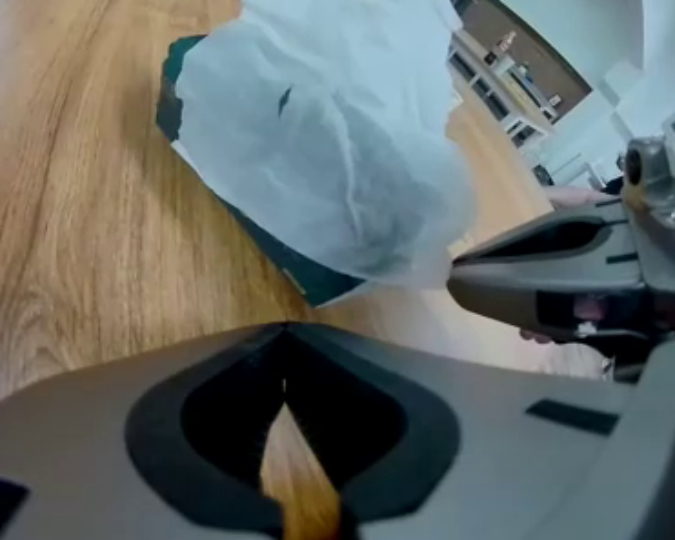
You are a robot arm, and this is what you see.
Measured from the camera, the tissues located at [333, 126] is 10.0 centimeters away.
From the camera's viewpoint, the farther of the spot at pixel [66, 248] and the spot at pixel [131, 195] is the spot at pixel [131, 195].
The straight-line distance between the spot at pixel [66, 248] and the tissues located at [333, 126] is 15.0 centimeters.
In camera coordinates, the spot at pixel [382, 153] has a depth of 10.5 centimeters.
